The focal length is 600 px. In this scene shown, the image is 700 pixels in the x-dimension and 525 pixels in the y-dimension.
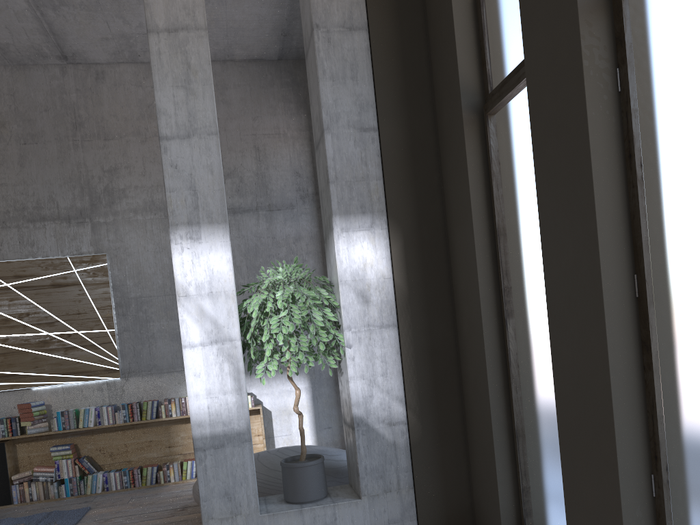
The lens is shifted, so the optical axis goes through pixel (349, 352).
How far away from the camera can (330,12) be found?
4.31 metres

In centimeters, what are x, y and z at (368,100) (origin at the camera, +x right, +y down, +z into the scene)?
(14, -184, 437)

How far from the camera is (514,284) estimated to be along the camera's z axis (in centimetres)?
394

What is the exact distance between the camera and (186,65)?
13.6ft

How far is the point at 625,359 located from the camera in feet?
8.84

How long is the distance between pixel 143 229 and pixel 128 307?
3.19 feet

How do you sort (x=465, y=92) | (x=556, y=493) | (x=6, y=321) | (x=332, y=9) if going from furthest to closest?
(x=6, y=321) → (x=332, y=9) → (x=465, y=92) → (x=556, y=493)

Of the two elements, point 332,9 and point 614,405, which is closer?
point 614,405

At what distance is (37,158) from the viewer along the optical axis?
7118 millimetres

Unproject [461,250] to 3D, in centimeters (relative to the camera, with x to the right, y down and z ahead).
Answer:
(79, -72, 425)

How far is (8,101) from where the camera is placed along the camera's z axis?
705 cm

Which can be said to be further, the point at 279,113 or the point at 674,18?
the point at 279,113

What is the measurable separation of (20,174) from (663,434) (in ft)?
24.0

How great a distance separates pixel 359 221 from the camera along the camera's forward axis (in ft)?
14.3

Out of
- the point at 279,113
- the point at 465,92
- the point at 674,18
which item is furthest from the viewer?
the point at 279,113

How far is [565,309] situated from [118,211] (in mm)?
6000

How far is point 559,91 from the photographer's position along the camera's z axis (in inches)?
111

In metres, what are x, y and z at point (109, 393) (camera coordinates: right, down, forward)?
(-2.93, 0.49, 7.31)

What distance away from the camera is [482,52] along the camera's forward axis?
156 inches

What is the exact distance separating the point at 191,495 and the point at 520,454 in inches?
154

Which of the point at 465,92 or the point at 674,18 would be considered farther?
the point at 465,92

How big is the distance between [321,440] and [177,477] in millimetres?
1839

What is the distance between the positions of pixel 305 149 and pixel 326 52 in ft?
11.3
